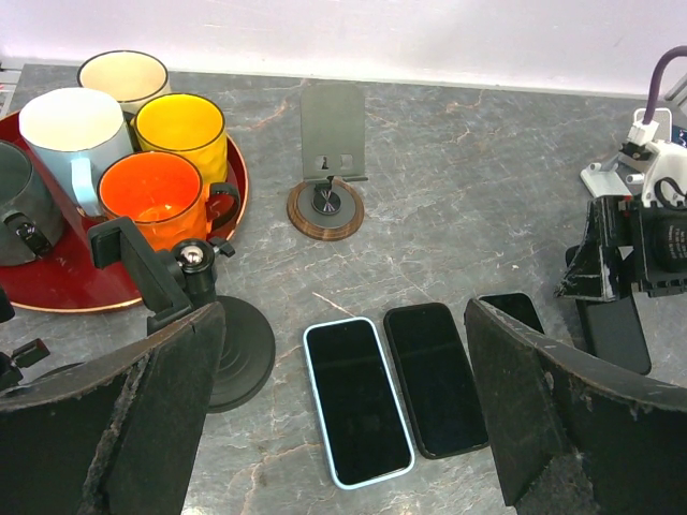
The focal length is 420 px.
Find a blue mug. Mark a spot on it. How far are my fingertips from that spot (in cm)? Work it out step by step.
Where the fingertips would meet: at (344, 312), depth ≈ 14.9 cm
Blue mug: at (75, 128), depth ≈ 36.9 cm
Ahead = object depth - fingertip depth = 36.9 - 14.9 = 22.0 cm
Right of the fingertips ≈ -24.1 cm
Down from the fingertips ≈ -13.5 cm
Straight-line distance = √(ahead² + right² + down²) = √(22.0² + (-24.1)² + (-13.5)²) = 35.3 cm
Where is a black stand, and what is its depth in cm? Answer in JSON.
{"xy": [175, 281], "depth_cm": 22.9}
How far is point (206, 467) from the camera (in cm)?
35.0
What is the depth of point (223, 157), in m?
0.463
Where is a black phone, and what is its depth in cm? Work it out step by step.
Position in the image: (433, 365)
Opposite edges: (416, 306), (456, 453)
Size in pixels = √((456 - 416)² + (453 - 306)²) = 152 px
Real size ≈ 14.7 cm
Distance = focal length × real size / size in pixels = 420 × 14.7 / 152 = 40.6 cm
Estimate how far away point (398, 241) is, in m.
0.509
